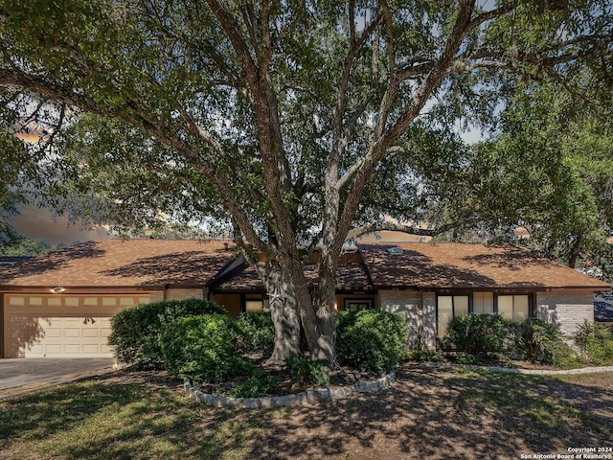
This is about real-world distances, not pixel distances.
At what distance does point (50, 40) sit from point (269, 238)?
812cm

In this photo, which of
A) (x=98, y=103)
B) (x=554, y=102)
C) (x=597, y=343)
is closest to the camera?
(x=98, y=103)

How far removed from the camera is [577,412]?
24.6 ft

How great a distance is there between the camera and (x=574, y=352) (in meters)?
12.7

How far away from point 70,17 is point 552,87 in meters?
9.18

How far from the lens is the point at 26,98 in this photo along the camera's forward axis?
9.34m

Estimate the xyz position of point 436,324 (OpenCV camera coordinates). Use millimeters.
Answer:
(5000, 3635, 14195)

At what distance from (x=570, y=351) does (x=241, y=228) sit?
12091 mm

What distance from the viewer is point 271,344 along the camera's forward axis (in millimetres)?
12891

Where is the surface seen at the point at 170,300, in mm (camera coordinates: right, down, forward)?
(-4616, 2381, 12461)

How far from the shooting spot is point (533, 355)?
41.3ft

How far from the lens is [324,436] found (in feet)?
20.1

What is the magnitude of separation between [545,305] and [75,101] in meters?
16.4

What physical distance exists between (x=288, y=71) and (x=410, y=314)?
962 cm

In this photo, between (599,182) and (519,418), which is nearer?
(519,418)

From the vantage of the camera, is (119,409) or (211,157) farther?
(211,157)

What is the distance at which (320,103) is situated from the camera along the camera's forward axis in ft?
38.1

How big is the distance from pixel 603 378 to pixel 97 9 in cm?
1516

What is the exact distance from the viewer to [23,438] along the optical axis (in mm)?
6195

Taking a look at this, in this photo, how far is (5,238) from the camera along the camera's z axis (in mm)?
29125

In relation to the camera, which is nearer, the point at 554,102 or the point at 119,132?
the point at 554,102

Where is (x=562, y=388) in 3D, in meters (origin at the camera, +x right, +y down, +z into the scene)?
(6.51, 4.03, 9.37)

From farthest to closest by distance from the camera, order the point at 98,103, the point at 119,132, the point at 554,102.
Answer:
the point at 119,132 > the point at 554,102 > the point at 98,103
